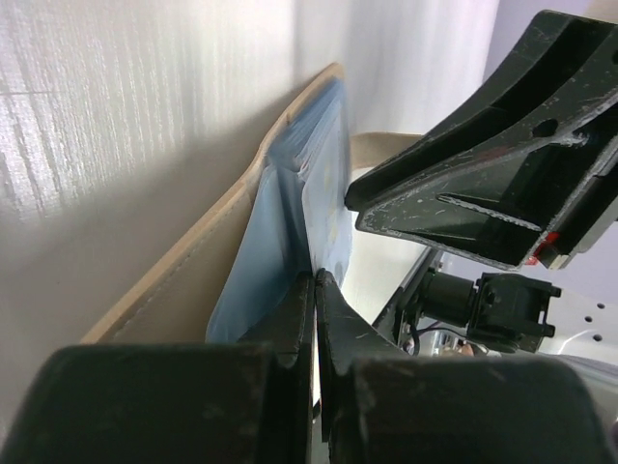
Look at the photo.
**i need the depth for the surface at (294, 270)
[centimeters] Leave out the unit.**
13.7

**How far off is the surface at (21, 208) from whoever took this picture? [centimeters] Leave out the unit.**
7.5

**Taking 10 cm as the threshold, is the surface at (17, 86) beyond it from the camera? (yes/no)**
no

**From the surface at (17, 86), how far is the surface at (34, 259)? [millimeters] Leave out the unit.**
35

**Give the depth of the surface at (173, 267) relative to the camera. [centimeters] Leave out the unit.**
11.1

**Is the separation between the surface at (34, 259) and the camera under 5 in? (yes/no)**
yes

